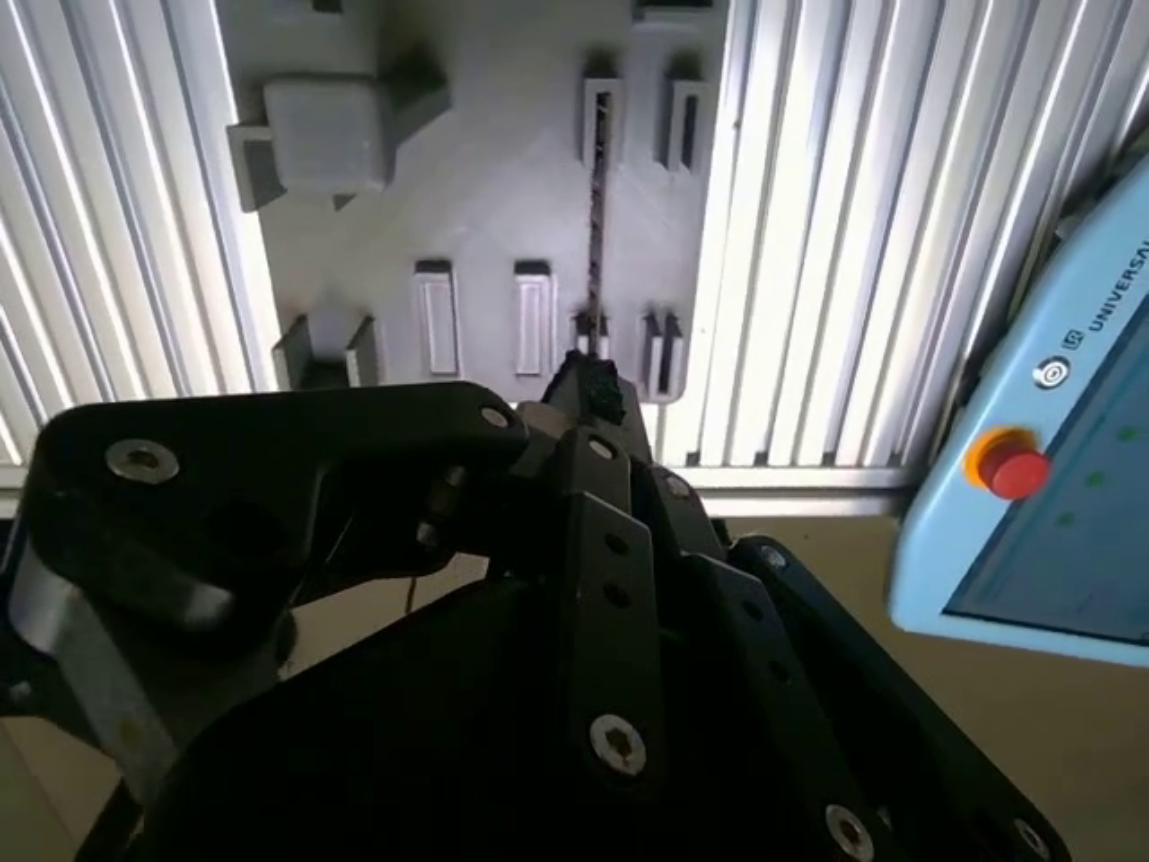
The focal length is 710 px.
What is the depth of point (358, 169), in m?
0.187
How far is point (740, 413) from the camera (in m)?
0.393
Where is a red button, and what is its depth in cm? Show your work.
Location: (1011, 467)
Endpoints: (991, 446), (1035, 491)
Size in pixels = √((1035 - 991)² + (491 - 446)²) = 63 px
True size ≈ 3.0 cm
Distance = focal length × true size / size in pixels = 710 × 3.0 / 63 = 33.8 cm
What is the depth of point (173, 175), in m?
0.321
